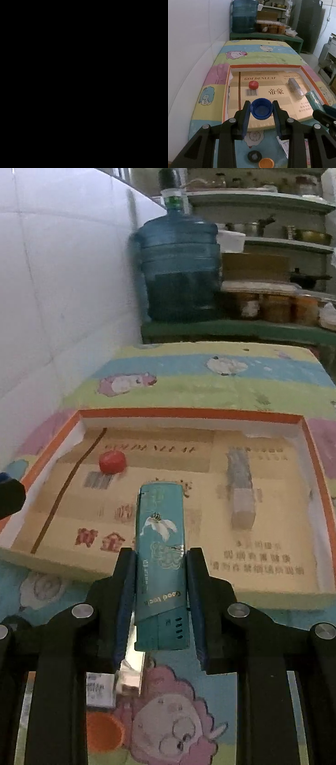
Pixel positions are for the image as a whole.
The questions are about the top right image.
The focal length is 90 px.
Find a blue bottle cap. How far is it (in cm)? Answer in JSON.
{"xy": [261, 108], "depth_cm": 12.2}
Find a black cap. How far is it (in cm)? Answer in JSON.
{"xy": [254, 156], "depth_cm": 13.1}
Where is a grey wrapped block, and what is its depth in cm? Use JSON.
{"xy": [295, 88], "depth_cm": 27.5}
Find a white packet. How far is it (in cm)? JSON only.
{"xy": [284, 145], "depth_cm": 15.3}
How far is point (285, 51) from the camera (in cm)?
55.5
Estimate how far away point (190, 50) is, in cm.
18.7
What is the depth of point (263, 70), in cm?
35.2
